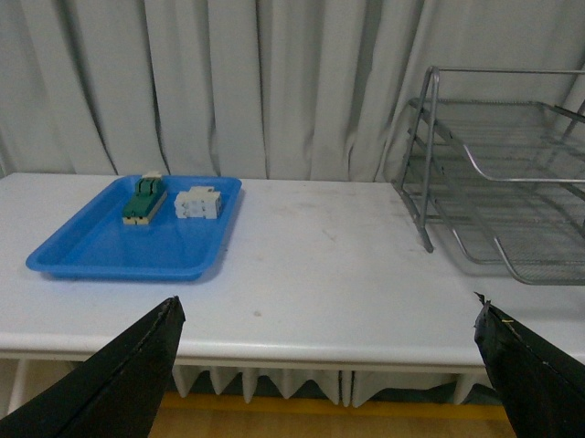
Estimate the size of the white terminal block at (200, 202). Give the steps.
Actual size ~ 8.2 cm
Endpoints: (175, 202), (221, 202)
Size in the image = 221 - 175 = 46 px
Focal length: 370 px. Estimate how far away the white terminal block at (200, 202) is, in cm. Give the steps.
Distance from the camera = focal length * actual size / size in the image = 370 * 8.2 / 46 = 66.0 cm
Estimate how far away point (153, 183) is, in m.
0.69
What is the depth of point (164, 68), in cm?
66.3
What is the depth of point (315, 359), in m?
0.41
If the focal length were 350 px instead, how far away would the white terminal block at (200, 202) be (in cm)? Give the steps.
Distance from the camera = focal length * actual size / size in the image = 350 * 8.2 / 46 = 62.4 cm
